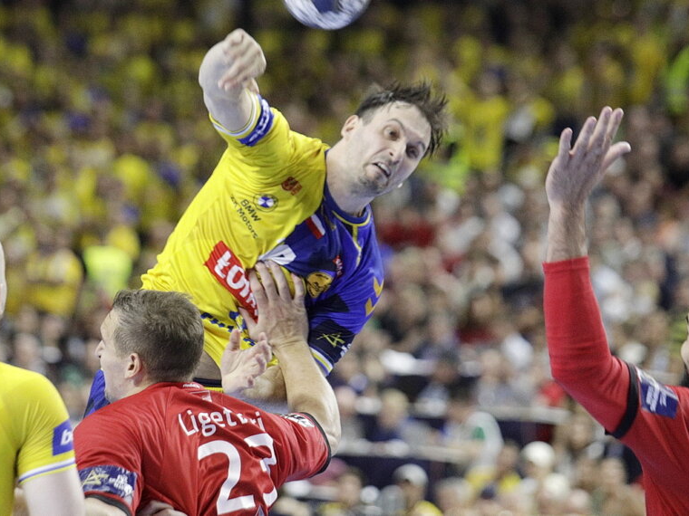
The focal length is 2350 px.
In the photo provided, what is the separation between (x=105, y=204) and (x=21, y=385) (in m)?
24.7

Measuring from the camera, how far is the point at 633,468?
23.2 metres

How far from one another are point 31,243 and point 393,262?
4.77 meters

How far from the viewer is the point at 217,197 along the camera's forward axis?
40.6 feet

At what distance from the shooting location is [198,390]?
30.5 ft

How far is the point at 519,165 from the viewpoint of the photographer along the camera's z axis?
3594 centimetres

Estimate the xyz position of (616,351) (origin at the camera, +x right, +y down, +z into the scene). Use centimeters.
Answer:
(313, 108, 2697)

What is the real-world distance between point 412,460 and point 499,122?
47.1ft

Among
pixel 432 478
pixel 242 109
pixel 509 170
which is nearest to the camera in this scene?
pixel 242 109

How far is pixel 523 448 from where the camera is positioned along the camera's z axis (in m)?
25.2

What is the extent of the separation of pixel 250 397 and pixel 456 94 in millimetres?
26358

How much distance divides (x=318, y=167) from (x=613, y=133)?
4.83m

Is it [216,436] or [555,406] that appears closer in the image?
[216,436]

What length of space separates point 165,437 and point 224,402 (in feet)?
1.95

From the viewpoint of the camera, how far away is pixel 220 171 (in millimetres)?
12514

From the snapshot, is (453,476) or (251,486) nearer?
(251,486)

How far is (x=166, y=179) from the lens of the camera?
3496 centimetres

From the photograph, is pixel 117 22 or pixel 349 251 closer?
pixel 349 251

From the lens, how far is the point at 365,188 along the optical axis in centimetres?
1220

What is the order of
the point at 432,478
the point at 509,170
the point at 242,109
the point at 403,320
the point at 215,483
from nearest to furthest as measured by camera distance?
the point at 215,483 → the point at 242,109 → the point at 432,478 → the point at 403,320 → the point at 509,170

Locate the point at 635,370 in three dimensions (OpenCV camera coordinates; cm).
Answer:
(102, 40, 825)

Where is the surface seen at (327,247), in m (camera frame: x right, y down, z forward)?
(-0.09, -0.05, 12.31)

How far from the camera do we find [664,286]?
1186 inches
